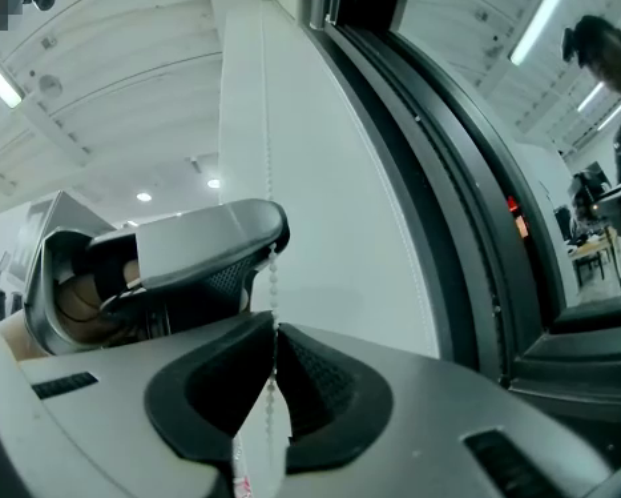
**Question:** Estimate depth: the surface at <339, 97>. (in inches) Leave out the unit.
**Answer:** 12.1

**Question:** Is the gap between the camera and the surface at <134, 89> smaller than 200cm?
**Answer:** Yep

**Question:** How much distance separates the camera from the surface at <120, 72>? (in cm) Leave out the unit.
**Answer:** 67.9

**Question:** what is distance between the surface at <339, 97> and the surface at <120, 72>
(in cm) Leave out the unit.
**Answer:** 170.1

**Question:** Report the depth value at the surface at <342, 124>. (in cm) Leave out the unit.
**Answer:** 29.0

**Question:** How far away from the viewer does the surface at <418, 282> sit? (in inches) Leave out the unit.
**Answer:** 9.4

